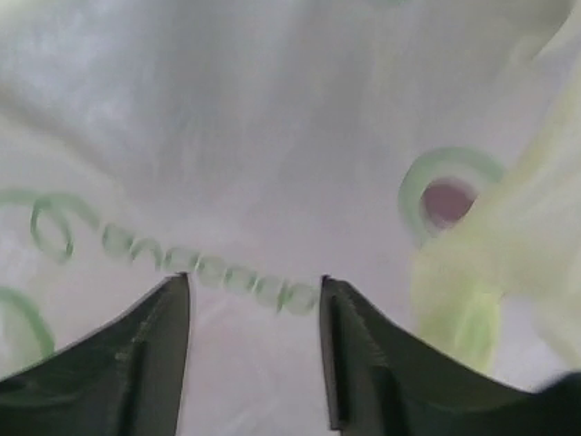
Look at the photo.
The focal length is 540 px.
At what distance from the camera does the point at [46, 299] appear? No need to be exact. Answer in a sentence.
I'd say 8 inches.
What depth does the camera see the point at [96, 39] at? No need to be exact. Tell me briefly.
Estimated at 7 inches.
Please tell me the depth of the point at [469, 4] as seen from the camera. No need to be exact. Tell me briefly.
Depth: 8 inches.
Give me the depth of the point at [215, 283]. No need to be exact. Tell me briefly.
9 inches or so.
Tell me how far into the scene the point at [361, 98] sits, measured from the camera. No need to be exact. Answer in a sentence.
I'd estimate 8 inches.
